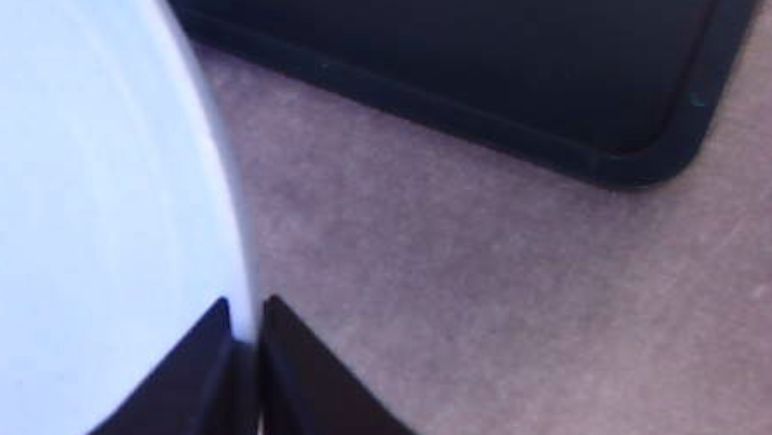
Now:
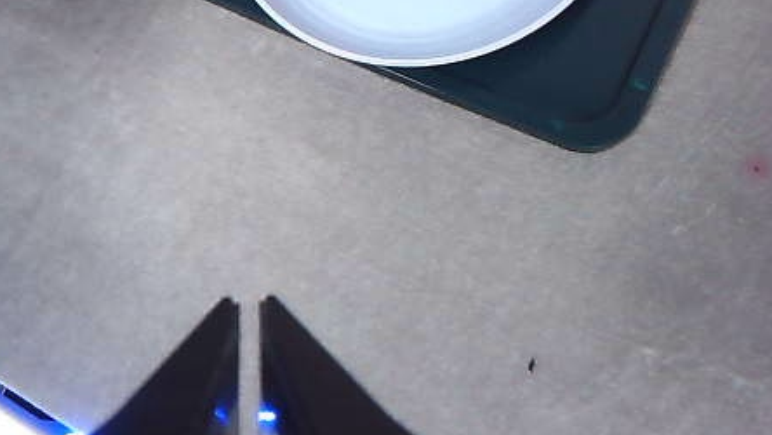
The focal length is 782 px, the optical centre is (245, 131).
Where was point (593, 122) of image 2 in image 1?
[639, 153]
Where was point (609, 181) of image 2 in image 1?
[665, 229]
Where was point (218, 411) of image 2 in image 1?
on the gripper
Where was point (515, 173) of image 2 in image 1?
[541, 222]
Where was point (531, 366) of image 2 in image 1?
out of view
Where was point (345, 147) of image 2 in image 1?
[328, 197]
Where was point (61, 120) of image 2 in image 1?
hidden
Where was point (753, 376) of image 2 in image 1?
out of view
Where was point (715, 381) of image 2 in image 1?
out of view
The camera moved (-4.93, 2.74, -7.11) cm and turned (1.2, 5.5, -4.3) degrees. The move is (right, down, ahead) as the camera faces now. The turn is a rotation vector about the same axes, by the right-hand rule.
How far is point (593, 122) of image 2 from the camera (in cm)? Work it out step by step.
In image 1: (639, 153)
Lens distortion: small
Corrected for the turn = (639, 153) rotated by (-1.2, -5.5, 4.3) degrees = (546, 194)
Shift in y = 194 - 122 = 72 px
Pixels from centre = 194 - 131 = 63 px
Depth = (focal length * move down - pixels from centre * move ahead) / shift = (782 * 2.74 - 63 * (-7.11)) / 72 = (2142.68 - (-447.93)) / 72 = 2590.61 / 72 = 36.0 cm
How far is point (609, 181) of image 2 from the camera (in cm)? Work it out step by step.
In image 1: (665, 229)
Lens distortion: small
Corrected for the turn = (665, 229) rotated by (-1.2, -5.5, 4.3) degrees = (565, 268)
Shift in y = 268 - 181 = 87 px
Pixels from centre = 268 - 131 = 137 px
Depth = (focal length * move down - pixels from centre * move ahead) / shift = (782 * 2.74 - 137 * (-7.11)) / 87 = (2142.68 - (-974.07)) / 87 = 3116.75 / 87 = 35.8 cm
